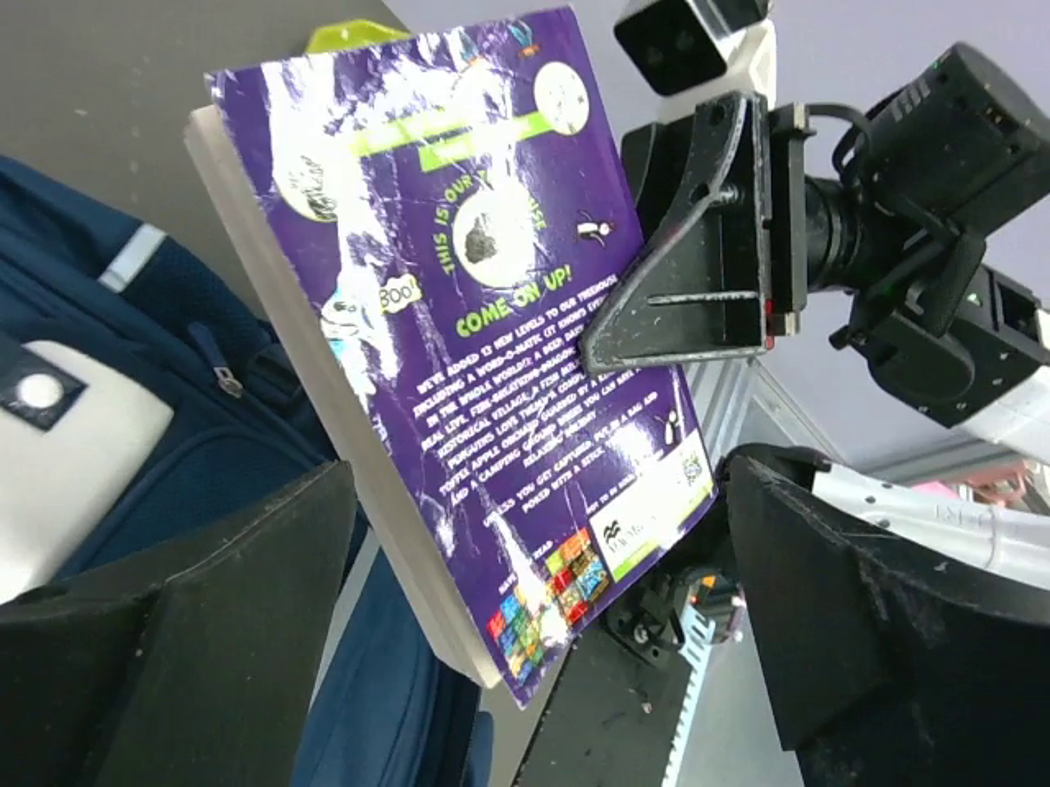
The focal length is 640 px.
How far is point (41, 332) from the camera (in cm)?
26.1
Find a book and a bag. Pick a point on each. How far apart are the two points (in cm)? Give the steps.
Book: pixel (420, 195), depth ≈ 18.3 cm
Bag: pixel (95, 282), depth ≈ 30.2 cm
Gap in the image plane ≈ 17.6 cm
Depth gap = 30.2 − 18.3 = 11.9 cm
Distance = √(gap in the image plane² + depth gap²) = √(17.6² + 11.9²) = 21.2 cm
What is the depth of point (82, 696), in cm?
6.2
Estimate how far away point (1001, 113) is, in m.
0.224
